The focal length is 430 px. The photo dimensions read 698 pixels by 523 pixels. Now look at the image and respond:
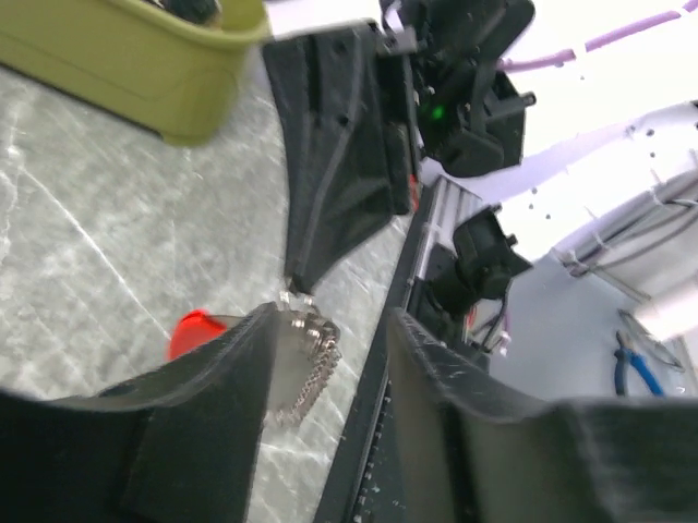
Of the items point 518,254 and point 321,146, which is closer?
point 321,146

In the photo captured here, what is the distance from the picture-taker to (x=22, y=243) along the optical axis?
0.387 meters

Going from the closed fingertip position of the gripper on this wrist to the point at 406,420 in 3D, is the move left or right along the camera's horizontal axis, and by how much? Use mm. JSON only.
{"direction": "right", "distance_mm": 20}

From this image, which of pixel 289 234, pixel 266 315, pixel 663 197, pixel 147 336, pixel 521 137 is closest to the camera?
pixel 266 315

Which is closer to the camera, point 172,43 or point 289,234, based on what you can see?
point 289,234

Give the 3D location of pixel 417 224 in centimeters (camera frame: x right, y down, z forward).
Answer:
(10.9, -6.2, 67.2)

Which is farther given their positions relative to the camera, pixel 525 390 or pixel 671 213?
pixel 671 213

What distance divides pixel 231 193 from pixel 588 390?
570 mm

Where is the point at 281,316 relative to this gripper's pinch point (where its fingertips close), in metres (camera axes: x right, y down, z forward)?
(-0.024, 0.006, 0.043)

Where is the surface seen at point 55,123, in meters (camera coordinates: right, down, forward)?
(-0.334, -0.161, 0.482)

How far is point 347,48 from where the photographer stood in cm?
19.3

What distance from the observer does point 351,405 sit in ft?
1.443

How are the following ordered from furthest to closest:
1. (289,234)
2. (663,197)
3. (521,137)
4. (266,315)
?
(663,197), (521,137), (289,234), (266,315)

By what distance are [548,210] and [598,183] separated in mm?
51

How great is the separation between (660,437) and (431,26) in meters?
0.274

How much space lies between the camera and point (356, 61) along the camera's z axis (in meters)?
0.193

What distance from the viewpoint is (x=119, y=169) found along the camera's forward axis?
48.4 centimetres

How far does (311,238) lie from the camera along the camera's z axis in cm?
19.3

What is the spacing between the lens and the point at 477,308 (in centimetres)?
59.0

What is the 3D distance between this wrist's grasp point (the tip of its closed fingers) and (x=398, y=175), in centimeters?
11.0

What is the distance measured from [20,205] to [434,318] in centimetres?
47.0

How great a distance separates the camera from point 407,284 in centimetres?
58.0

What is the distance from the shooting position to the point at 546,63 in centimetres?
30.9

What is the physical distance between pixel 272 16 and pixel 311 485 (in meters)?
0.359

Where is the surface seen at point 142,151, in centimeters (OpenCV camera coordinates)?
(-24.8, -13.6, 51.3)

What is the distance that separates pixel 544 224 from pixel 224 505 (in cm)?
42.9

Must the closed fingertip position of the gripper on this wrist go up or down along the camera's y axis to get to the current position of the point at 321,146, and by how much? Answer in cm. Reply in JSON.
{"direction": "up", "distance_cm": 7.3}
